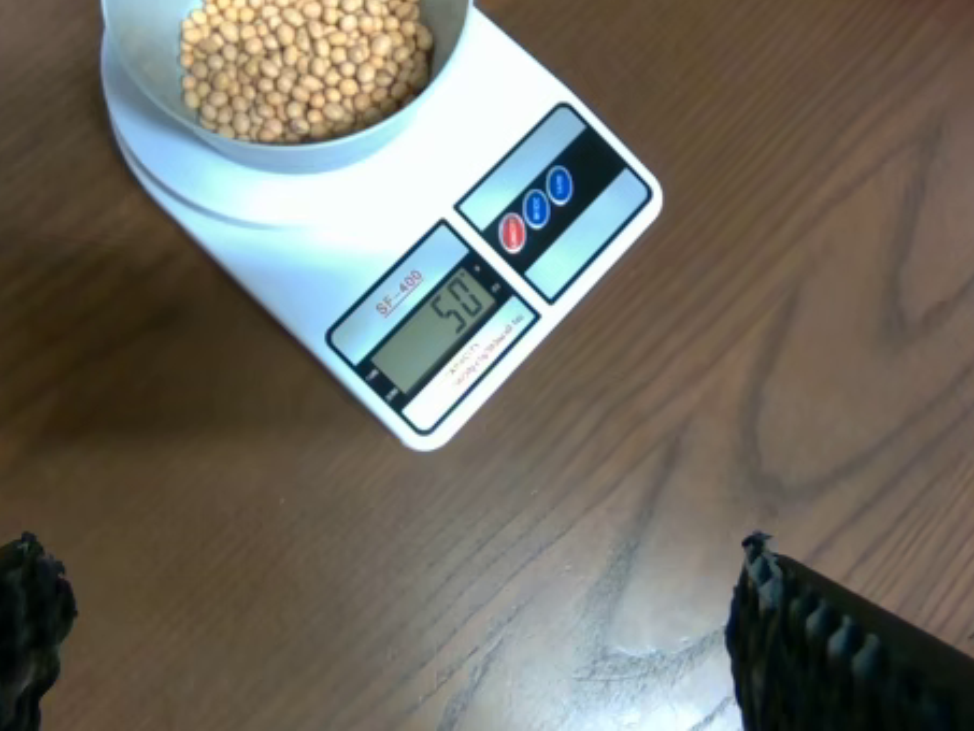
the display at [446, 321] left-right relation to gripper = Right
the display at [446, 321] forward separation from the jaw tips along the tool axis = 6.9 inches
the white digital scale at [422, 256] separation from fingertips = 7.5 inches
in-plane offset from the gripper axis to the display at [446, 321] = Right: 0.6 inches; down: 1.5 inches
